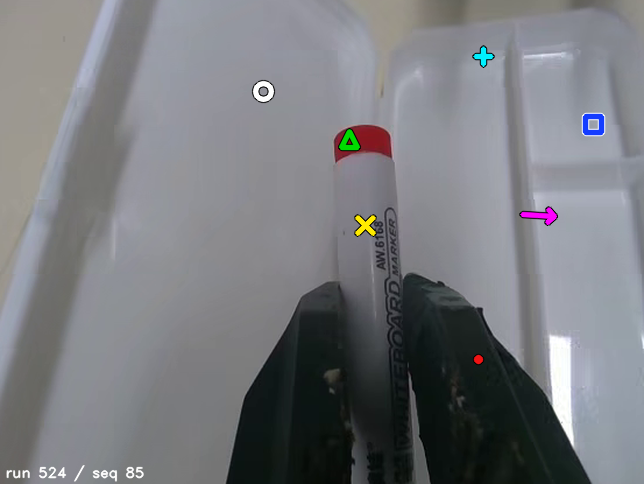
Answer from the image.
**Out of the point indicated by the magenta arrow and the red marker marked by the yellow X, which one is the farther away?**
The point indicated by the magenta arrow

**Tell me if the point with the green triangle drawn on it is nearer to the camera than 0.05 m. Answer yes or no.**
No

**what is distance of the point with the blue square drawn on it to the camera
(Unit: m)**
0.161 m

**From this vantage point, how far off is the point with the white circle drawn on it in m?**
0.144 m

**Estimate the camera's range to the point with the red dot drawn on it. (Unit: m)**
0.066 m

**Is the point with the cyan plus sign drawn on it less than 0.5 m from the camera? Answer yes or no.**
Yes

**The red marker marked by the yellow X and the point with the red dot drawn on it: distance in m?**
0.038 m

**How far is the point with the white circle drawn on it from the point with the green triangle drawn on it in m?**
0.054 m

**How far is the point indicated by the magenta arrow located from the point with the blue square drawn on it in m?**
0.039 m

